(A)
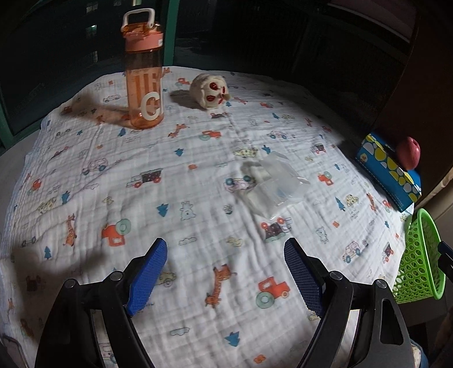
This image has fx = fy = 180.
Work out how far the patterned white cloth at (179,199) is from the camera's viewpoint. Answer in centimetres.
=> That's 23.3 cm.
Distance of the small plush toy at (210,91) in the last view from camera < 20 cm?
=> no
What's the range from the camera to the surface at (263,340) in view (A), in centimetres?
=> I'd say 13.4 cm.
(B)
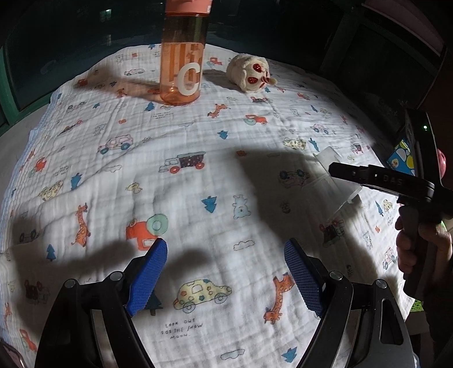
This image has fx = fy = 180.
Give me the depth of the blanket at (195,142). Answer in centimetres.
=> Roughly 23.0 cm from the viewpoint.
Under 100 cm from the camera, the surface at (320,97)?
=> yes
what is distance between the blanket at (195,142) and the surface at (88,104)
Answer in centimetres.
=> Roughly 25.8 cm.
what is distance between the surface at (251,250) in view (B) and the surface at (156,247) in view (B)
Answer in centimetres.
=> It's about 9.4 cm.
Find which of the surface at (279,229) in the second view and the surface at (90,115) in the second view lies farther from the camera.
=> The surface at (90,115) in the second view is the farther one.
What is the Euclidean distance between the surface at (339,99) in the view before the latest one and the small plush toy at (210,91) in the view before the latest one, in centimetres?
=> About 62.2 cm.
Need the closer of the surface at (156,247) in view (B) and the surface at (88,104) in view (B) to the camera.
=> The surface at (156,247) in view (B), by the look of it.
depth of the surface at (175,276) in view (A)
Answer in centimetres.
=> Maybe 16.9 cm.
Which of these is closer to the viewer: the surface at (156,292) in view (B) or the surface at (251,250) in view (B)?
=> The surface at (156,292) in view (B), I think.
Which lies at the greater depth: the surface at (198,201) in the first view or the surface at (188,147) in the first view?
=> The more distant is the surface at (188,147) in the first view.
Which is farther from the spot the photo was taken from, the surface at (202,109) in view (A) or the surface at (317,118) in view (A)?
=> That would be the surface at (317,118) in view (A).
